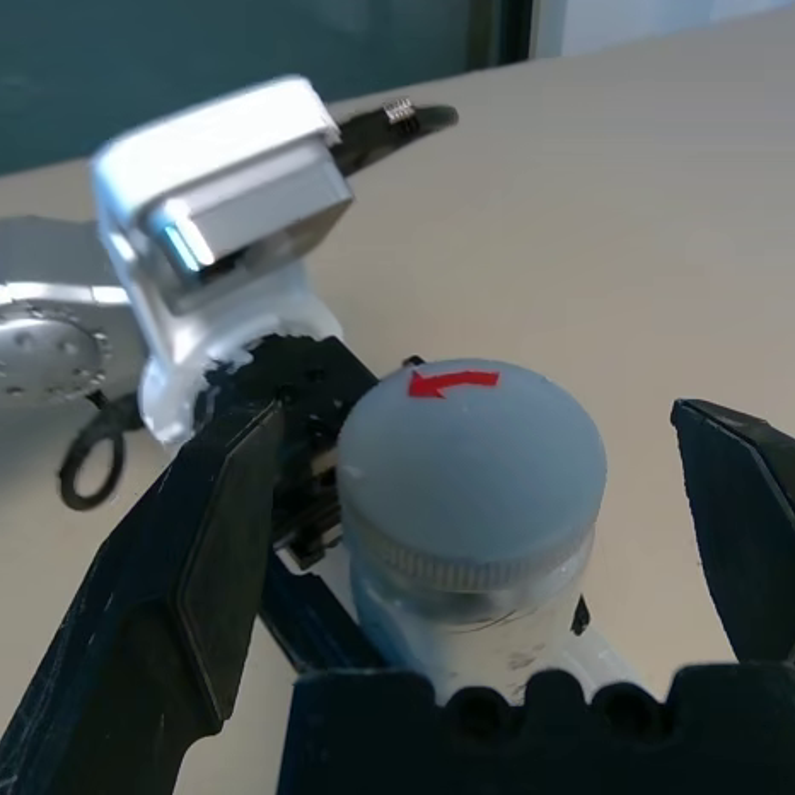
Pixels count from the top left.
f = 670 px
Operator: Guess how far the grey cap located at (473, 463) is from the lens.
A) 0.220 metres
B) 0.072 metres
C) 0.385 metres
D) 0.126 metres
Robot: D
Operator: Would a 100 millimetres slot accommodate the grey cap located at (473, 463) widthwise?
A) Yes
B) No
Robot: A
